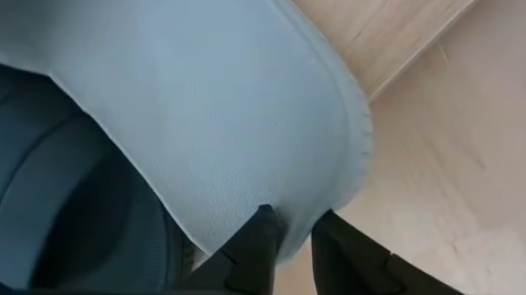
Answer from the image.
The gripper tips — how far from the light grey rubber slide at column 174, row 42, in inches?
3.8 in
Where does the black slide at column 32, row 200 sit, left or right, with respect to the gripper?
Left
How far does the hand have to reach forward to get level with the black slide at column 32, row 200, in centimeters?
3.8 cm
